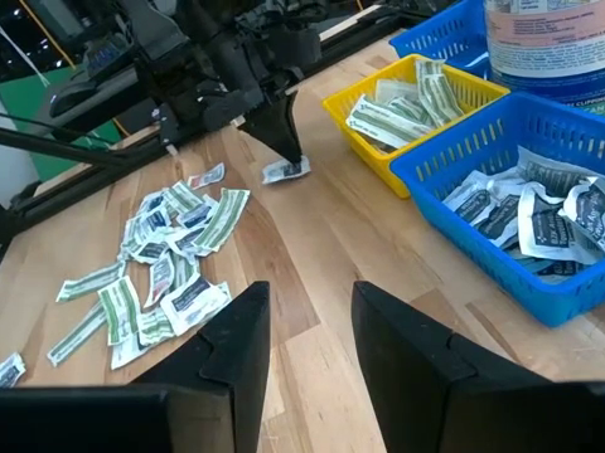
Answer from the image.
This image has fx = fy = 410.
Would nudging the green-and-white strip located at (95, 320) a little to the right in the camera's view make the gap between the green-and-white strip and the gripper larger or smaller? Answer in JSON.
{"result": "smaller"}
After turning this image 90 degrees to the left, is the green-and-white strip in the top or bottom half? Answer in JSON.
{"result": "bottom"}
